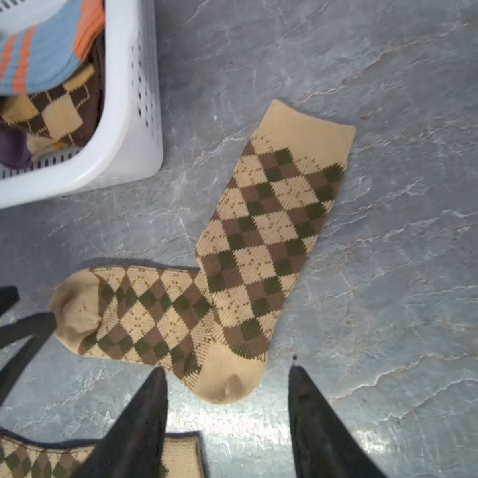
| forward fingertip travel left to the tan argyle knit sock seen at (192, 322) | 0.09 m |
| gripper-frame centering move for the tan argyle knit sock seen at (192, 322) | left 0.03 m, down 0.06 m |
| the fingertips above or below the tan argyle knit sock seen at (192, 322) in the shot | below |
